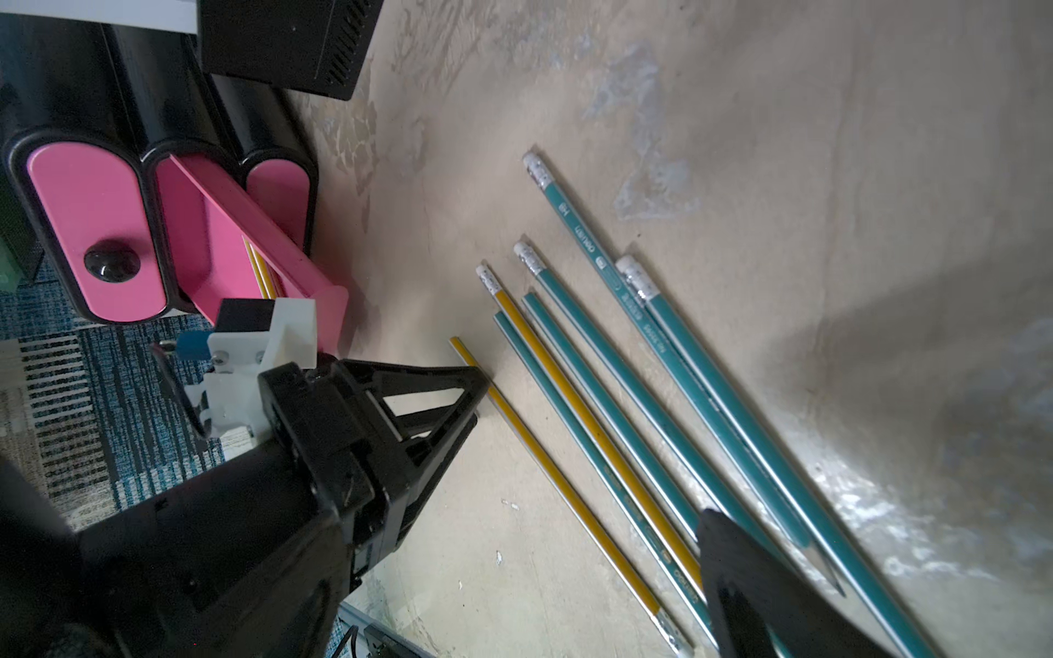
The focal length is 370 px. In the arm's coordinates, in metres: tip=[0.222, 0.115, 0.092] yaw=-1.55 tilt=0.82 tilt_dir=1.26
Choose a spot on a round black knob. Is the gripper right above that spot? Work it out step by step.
Round black knob: pixel (111, 261)
Spot straight below the gripper: (658, 433)
Gap right in the picture ≈ -0.375 m
Gap up in the picture ≈ 0.052 m
Picture right, in the arm's axes = (cos(yaw), sin(yaw)) = (cos(-1.55), sin(-1.55)) = (0.021, -1.000)
Picture up, in the arm's axes = (-sin(yaw), cos(yaw)) = (1.000, 0.021)
Move = gap right × picture right + gap up × picture up = -0.375 × (0.021, -1.000) + 0.052 × (1.000, 0.021) = (0.044, 0.376) m
New position = tip + move = (0.222, 0.115) + (0.044, 0.376) = (0.266, 0.491) m
Length of the move = √(0.044² + 0.376²) = 0.379 m
Lined up (within 0.02 m)? 0.379 ≥ 0.02, so no
